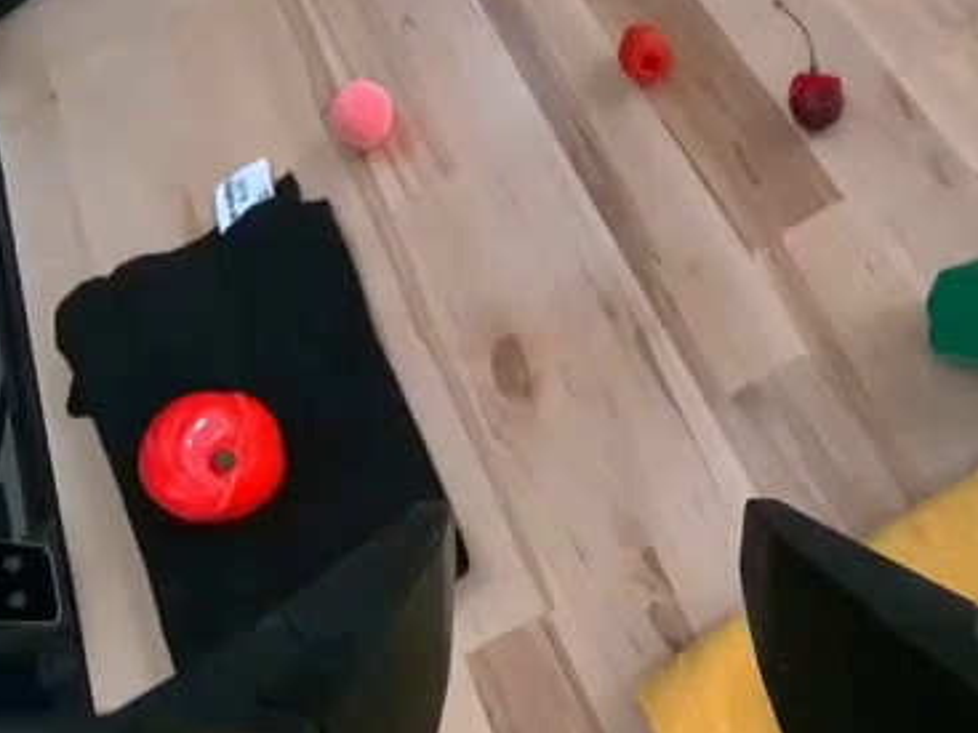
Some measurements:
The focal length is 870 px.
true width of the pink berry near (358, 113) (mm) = 33
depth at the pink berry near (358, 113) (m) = 0.424
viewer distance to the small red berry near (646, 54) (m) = 0.384
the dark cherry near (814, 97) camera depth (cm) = 34.9
